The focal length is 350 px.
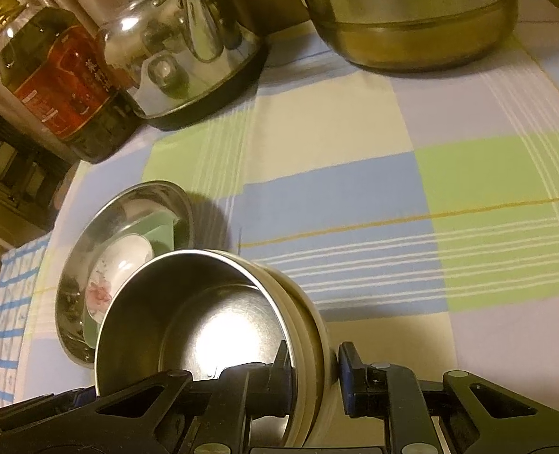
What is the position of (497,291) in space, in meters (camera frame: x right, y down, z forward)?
(0.146, 0.041, 0.202)

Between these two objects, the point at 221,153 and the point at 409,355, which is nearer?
the point at 409,355

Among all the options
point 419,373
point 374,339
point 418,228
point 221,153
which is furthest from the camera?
point 221,153

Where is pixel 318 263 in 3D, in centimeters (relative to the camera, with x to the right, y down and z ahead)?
(3.1, 2.8, 27.7)

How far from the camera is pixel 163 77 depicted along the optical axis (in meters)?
0.43

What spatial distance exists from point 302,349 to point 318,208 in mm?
202

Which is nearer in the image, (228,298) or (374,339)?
(228,298)

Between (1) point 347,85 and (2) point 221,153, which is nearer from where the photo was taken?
(1) point 347,85

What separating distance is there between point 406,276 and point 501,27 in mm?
291

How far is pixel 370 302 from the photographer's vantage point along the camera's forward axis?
241mm

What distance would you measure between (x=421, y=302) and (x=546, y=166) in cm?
16.2

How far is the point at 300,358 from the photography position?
11.1 cm

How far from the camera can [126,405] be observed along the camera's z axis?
7.4 cm

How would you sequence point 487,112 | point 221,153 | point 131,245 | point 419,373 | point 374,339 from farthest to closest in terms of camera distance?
point 221,153
point 131,245
point 487,112
point 374,339
point 419,373

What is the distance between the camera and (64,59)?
0.42 meters

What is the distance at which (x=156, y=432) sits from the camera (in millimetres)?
61

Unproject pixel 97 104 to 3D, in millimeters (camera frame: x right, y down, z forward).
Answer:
(-296, -203, 494)

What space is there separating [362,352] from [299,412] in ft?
0.44

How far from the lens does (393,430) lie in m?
0.06

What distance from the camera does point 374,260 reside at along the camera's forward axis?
0.840ft

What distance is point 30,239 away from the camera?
175.3 cm

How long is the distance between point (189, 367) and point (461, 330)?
0.553 feet

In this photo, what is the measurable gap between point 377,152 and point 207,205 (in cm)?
18.4
